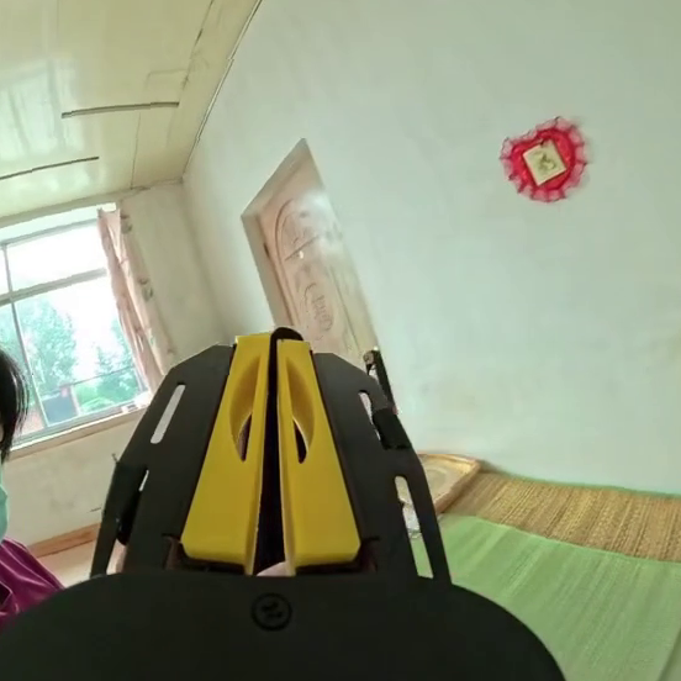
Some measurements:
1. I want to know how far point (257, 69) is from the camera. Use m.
1.7 m
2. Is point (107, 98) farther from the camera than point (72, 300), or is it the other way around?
Point (72, 300)
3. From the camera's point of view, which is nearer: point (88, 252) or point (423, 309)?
Point (423, 309)
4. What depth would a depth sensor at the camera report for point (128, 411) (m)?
2.9 m
